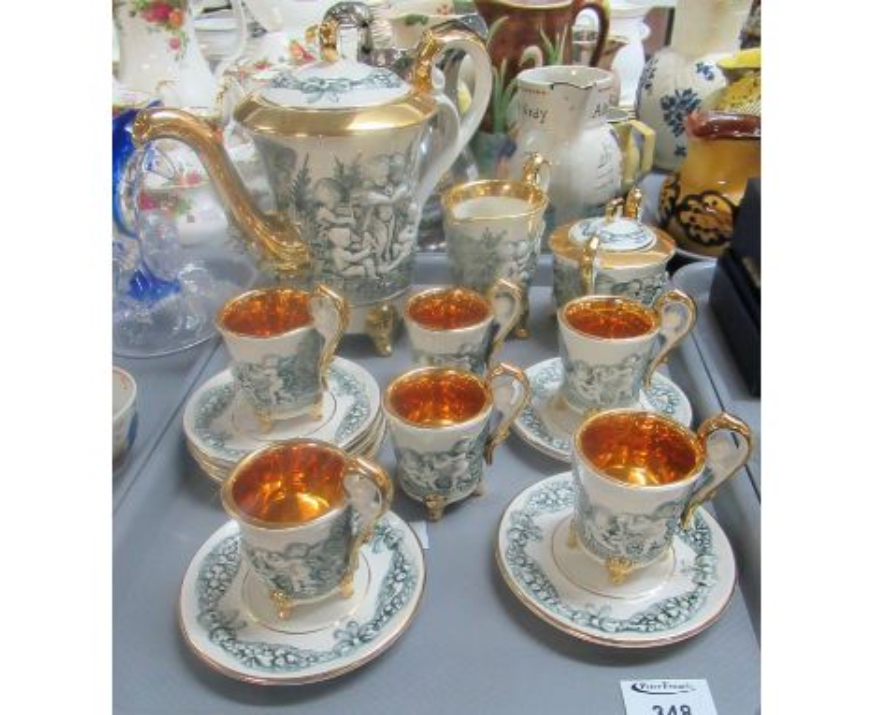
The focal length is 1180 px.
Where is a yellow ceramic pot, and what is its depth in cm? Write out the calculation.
Location: (711, 180)
Endpoints: (687, 249), (733, 115)
Size in pixels = sqrt((733 - 687)^2 + (249 - 115)^2) = 142 px
Actual size ≈ 10.3 cm
Distance = focal length * actual size / size in pixels = 1180 * 10.3 / 142 = 85.6 cm
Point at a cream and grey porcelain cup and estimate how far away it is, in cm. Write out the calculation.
Location: (645, 483)
Endpoints: (569, 545), (728, 414)
Size in pixels = sqrt((728 - 569)^2 + (545 - 414)^2) = 206 px
Actual size ≈ 10.2 cm
Distance = focal length * actual size / size in pixels = 1180 * 10.2 / 206 = 58.4 cm
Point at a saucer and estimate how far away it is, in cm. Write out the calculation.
Location: (313, 627)
Endpoints: (182, 629), (421, 594)
Size in pixels = sqrt((421 - 182)^2 + (629 - 594)^2) = 242 px
Actual size ≈ 11.8 cm
Distance = focal length * actual size / size in pixels = 1180 * 11.8 / 242 = 57.5 cm
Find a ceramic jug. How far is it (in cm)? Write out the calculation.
Location: (341, 169)
Endpoints: (262, 259), (464, 30)
Size in pixels = sqrt((464 - 262)^2 + (259 - 30)^2) = 305 px
Actual size ≈ 18.2 cm
Distance = focal length * actual size / size in pixels = 1180 * 18.2 / 305 = 70.4 cm
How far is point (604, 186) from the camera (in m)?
0.850
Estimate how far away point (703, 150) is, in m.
0.848
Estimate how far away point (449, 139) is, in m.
0.754
